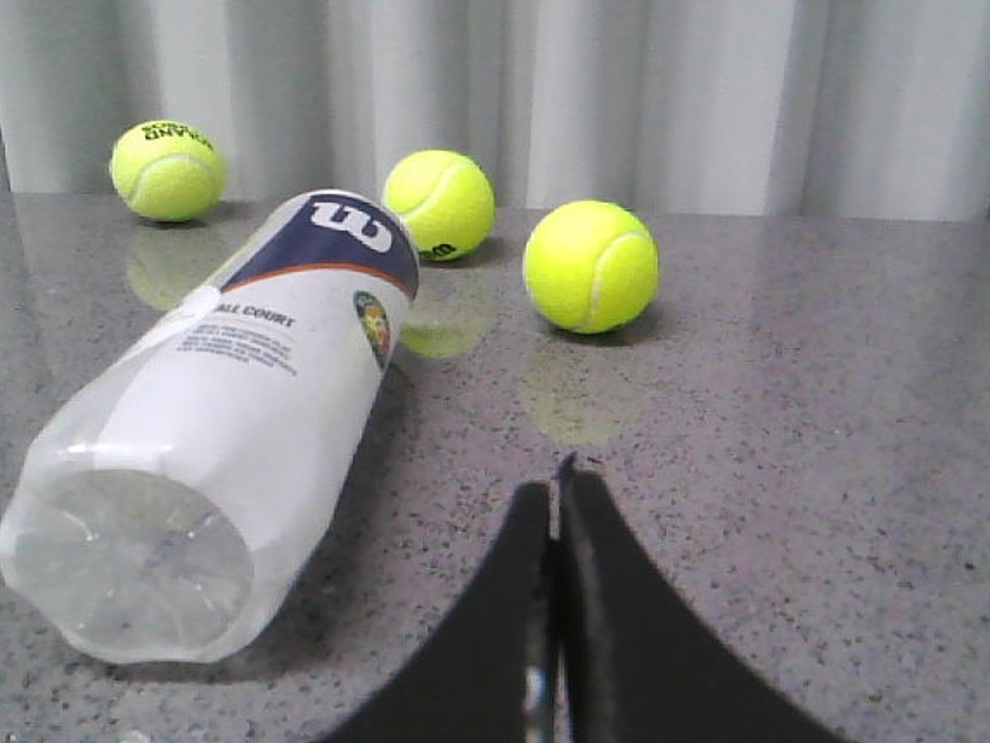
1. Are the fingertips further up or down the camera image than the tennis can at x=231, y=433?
Down.
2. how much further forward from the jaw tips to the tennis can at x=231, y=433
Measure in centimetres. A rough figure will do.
Roughly 8 centimetres.
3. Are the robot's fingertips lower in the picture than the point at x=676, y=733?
No.
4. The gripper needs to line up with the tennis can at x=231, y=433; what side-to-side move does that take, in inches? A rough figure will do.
3 inches left.
